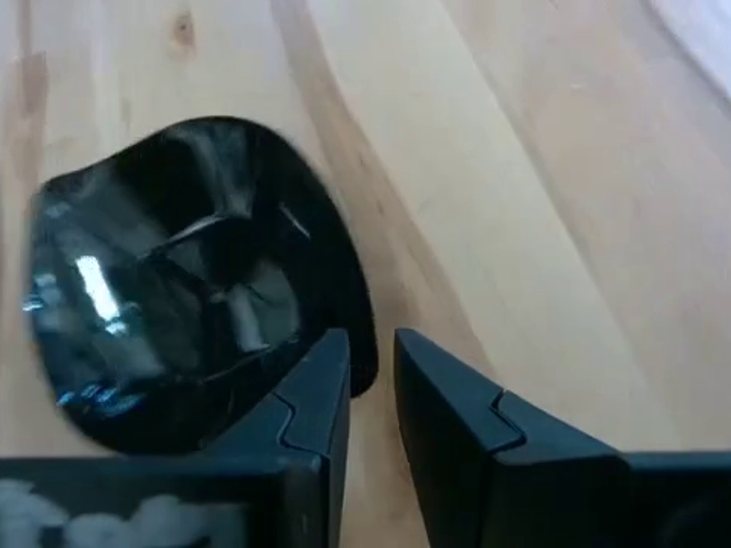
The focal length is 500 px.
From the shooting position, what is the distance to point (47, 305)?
0.13m

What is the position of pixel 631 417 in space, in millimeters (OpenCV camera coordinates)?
(60, 33, 116)

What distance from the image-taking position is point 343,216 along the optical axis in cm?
14.7

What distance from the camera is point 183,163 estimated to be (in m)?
0.14

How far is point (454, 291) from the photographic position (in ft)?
0.44

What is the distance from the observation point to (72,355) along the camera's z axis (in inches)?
5.09

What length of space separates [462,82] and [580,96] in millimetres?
35

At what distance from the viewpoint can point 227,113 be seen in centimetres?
17.0

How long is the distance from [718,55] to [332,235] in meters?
0.12

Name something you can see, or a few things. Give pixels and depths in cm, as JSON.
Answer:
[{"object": "rounded black mini plate", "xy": [169, 320], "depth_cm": 13.3}]

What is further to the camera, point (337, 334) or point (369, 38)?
point (369, 38)

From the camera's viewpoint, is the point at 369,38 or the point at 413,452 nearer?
the point at 413,452

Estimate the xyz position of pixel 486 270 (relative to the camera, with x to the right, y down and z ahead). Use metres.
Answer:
(0.032, -0.001, 0.135)

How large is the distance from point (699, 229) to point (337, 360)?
10.2cm

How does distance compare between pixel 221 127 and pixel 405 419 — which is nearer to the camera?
pixel 405 419

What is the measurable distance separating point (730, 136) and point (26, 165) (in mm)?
228

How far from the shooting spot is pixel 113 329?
5.19 inches

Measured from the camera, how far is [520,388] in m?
0.12
